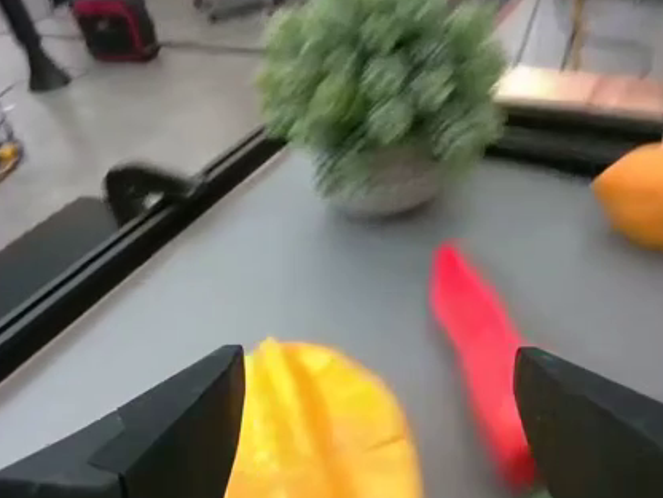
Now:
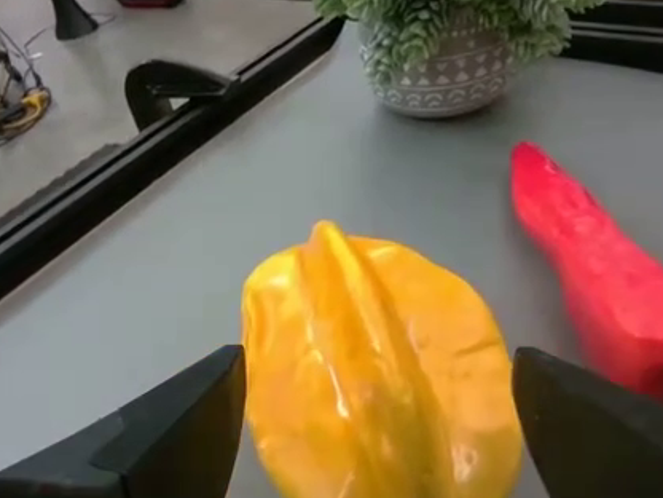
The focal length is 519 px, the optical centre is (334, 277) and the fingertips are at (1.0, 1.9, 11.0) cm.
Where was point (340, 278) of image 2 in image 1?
[278, 396]
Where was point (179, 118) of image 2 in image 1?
[151, 218]
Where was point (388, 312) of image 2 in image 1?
[314, 423]
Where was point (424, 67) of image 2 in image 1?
[362, 180]
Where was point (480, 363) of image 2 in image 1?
[387, 455]
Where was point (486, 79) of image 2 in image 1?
[416, 187]
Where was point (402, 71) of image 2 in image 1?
[343, 184]
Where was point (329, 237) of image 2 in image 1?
[271, 356]
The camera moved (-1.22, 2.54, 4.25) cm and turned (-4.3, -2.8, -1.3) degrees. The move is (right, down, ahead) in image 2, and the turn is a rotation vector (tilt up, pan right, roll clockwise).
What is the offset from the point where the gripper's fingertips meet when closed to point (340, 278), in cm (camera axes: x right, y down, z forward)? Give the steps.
Match in image 1: (278, 396)
Lens distortion: small
Without the rotation = (278, 396) rotated by (4.3, 2.8, 1.3) degrees = (302, 354)
Disparity in y = 354 - 278 = 76 px
Pixels from centre = 354 - 277 = 77 px
Depth = (focal length * move down - pixels from centre * move ahead) / disparity = (519 * 2.54 - 77 * 4.25) / 76 = (1318.26 - 327.25) / 76 = 991.01 / 76 = 13.0 cm
Right of the camera = (x - centre x) * depth / focal length = (340 - 334) * 13.0 / 519 = 0.2 cm
Down from the camera = (y - centre y) * depth / focal length = (278 - 277) * 13.0 / 519 = 0.0 cm
Offset = (right, down, depth) - fingertips = (0.2, 0.0, 13.0) - (1.0, 1.9, 11.0) = (-0.8, -1.9, 2.0) cm
Is that point where the fingertips would close? no
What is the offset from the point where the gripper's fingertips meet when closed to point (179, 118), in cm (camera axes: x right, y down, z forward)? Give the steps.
Match in image 1: (151, 218)
Lens distortion: small
Without the rotation = (151, 218) rotated by (4.3, 2.8, 1.3) degrees = (179, 176)
Disparity in y = 176 - 118 = 58 px
Pixels from centre = 176 - 277 = -101 px
Depth = (focal length * move down - pixels from centre * move ahead) / disparity = (519 * 2.54 - (-101) * 4.25) / 58 = (1318.26 - (-429.25)) / 58 = 1747.51 / 58 = 30.1 cm
Right of the camera = (x - centre x) * depth / focal length = (179 - 334) * 30.1 / 519 = -9.0 cm
Down from the camera = (y - centre y) * depth / focal length = (118 - 277) * 30.1 / 519 = -9.2 cm
Offset = (right, down, depth) - fingertips = (-9.0, -9.2, 30.1) - (1.0, 1.9, 11.0) = (-10.0, -11.1, 19.1) cm
Is that point where the fingertips would close? no
